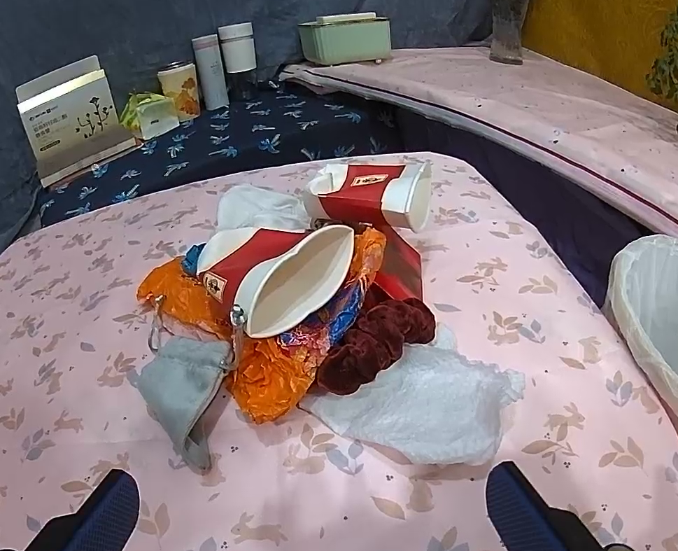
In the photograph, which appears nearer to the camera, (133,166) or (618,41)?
(133,166)

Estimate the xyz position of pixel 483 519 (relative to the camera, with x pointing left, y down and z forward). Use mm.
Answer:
(-79, 124, 190)

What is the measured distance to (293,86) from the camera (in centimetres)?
104.4

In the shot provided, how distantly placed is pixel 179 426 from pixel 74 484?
3.49 inches

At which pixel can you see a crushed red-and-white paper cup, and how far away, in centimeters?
[285,280], 23.6 centimeters

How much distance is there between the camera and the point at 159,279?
0.330 meters

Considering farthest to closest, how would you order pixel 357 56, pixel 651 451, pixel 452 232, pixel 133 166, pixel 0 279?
pixel 357 56, pixel 133 166, pixel 0 279, pixel 452 232, pixel 651 451

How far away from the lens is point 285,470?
8.71 inches

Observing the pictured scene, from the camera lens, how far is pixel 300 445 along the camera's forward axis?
0.767 feet

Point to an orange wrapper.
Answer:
(270, 378)

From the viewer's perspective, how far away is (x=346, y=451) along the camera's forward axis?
0.229 metres

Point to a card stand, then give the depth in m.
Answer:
[70,115], 0.771 m

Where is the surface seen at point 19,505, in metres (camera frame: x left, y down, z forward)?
(0.212, 0.144, 0.196)

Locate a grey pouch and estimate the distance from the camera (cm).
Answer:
(178, 388), 25.0 cm

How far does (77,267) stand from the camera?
1.372 ft

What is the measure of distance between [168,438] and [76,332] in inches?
6.31

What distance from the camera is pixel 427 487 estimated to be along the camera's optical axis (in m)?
0.210

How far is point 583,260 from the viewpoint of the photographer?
26.57 inches

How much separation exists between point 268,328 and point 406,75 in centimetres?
74.5

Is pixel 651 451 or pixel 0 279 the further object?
pixel 0 279

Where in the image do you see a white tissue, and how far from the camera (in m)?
[419, 409], 0.225 m

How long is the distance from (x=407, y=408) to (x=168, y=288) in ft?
0.672

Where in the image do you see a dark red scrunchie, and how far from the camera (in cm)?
(376, 339), 23.4 cm
